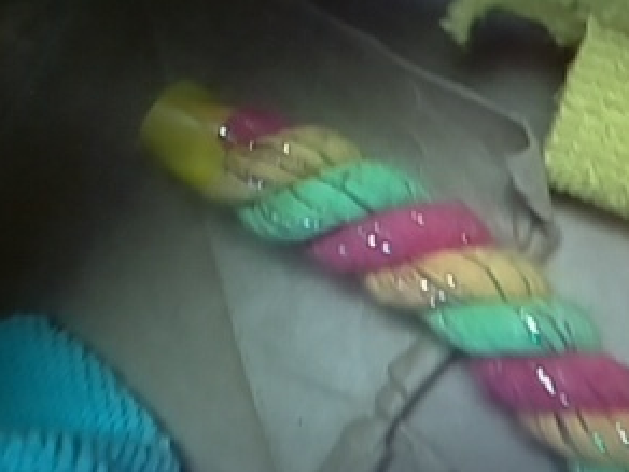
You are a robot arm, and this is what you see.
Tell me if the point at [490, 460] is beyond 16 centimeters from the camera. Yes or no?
no
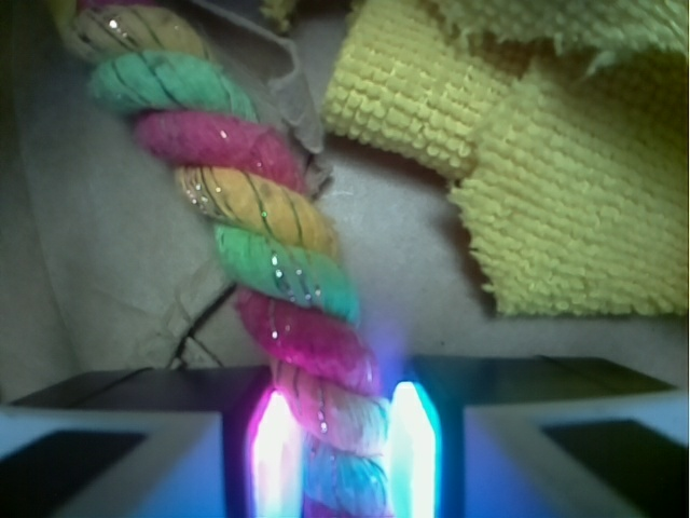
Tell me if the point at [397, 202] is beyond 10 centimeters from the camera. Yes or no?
no
